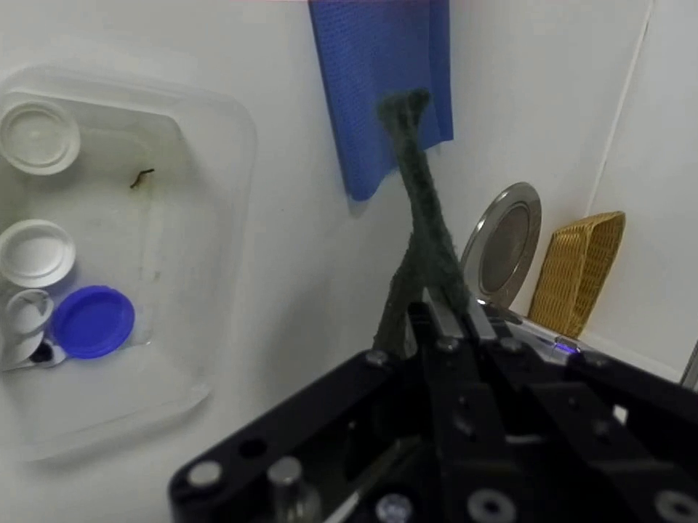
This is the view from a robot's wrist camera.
### Report the depth value at the tub seen at [235, 167]. Tell me briefly.
I'd say 32.6 cm.

### Is a blue lid in the frame?
Yes.

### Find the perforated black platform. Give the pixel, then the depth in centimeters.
The camera can't see the perforated black platform from here.

### Give the 3D distance separating the spot at pixel [431, 325] and the spot at pixel [209, 118]. Tell me briefly.
It's about 21.1 cm.

